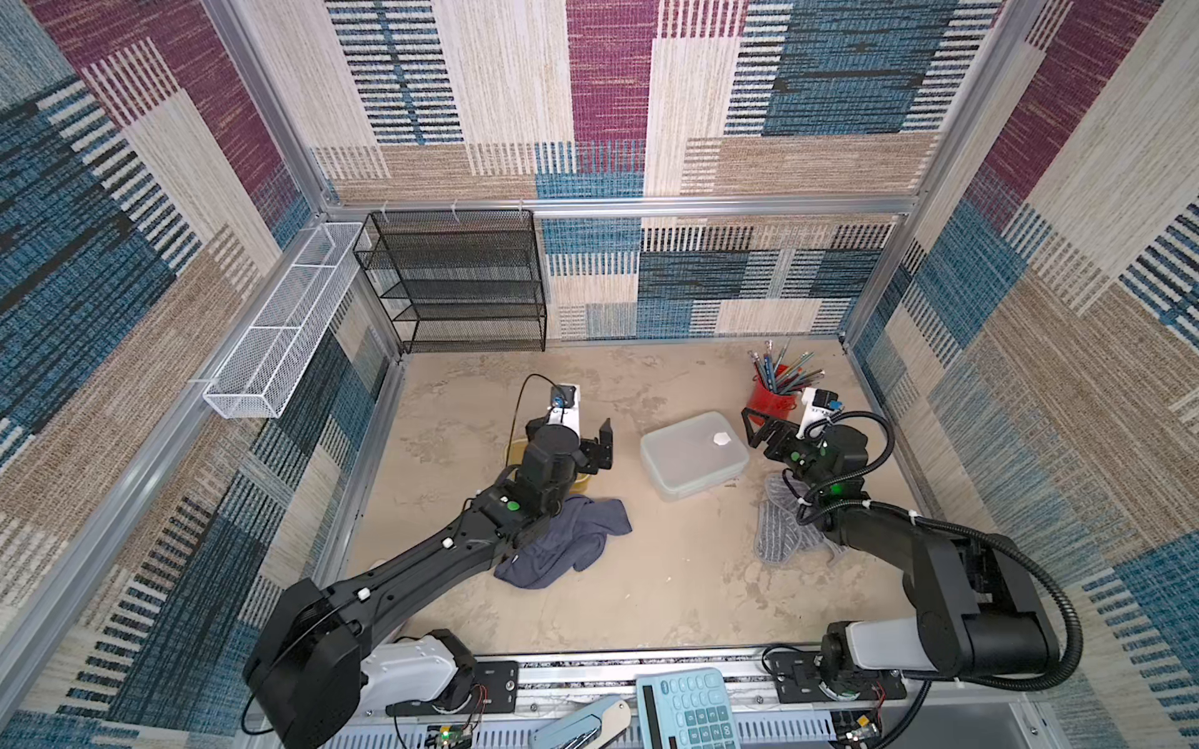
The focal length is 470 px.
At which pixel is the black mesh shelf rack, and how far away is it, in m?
(441, 280), 1.113 m
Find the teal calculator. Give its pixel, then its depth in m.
(673, 704), 0.715 m
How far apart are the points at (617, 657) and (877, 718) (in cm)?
40.3
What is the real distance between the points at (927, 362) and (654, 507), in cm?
63.7
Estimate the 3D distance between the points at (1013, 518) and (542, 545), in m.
0.79
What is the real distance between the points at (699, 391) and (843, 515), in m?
0.52
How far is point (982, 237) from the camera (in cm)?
82.1
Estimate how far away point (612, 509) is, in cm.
88.4
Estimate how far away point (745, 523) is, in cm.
92.3
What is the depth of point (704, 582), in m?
0.85
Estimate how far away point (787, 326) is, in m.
1.25
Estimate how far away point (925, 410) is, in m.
0.99
